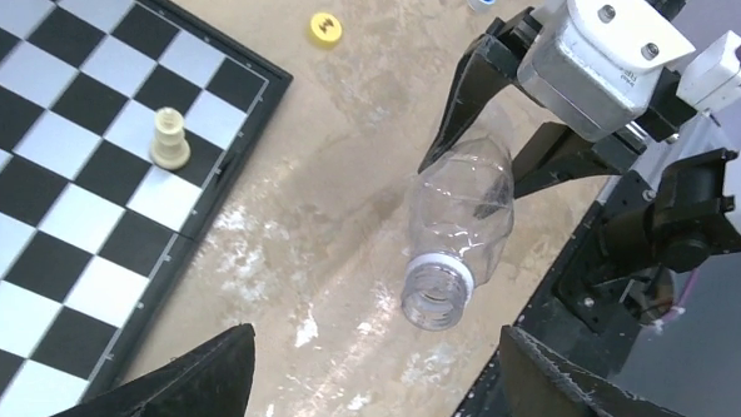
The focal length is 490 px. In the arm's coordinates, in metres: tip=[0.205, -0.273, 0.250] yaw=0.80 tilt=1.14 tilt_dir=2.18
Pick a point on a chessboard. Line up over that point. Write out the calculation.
Chessboard: at (98, 228)
Going straight down, the gripper lands at: (258, 364)
Gap right in the image ≈ -0.111 m
Gap up in the image ≈ 0.083 m
Image right, in the arm's axes = (cos(yaw), sin(yaw)) = (cos(0.80), sin(0.80)) = (0.697, 0.717)
Image up, in the arm's axes = (-sin(yaw), cos(yaw)) = (-0.717, 0.697)
Move = gap right × image right + gap up × image up = -0.111 × (0.697, 0.717) + 0.083 × (-0.717, 0.697) = (-0.137, -0.022) m
New position = tip + move = (0.205, -0.273) + (-0.137, -0.022) = (0.068, -0.295) m
Distance to move = √((-0.137)² + (-0.022)²) = 0.139 m
Lined up to begin with (within 0.02 m)? 0.139 ≥ 0.02, so no
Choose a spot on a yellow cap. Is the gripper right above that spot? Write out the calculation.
Yellow cap: at (326, 28)
Going straight down, the gripper lands at: (258, 364)
Gap right in the image ≈ 0.033 m
Gap up in the image ≈ 0.292 m
Image right, in the arm's axes = (cos(yaw), sin(yaw)) = (cos(0.80), sin(0.80)) = (0.697, 0.717)
Image up, in the arm's axes = (-sin(yaw), cos(yaw)) = (-0.717, 0.697)
Move = gap right × image right + gap up × image up = 0.033 × (0.697, 0.717) + 0.292 × (-0.717, 0.697) = (-0.186, 0.227) m
New position = tip + move = (0.205, -0.273) + (-0.186, 0.227) = (0.019, -0.046) m
Distance to move = √((-0.186)² + 0.227²) = 0.293 m
Lined up (within 0.02 m)? 0.293 ≥ 0.02, so no
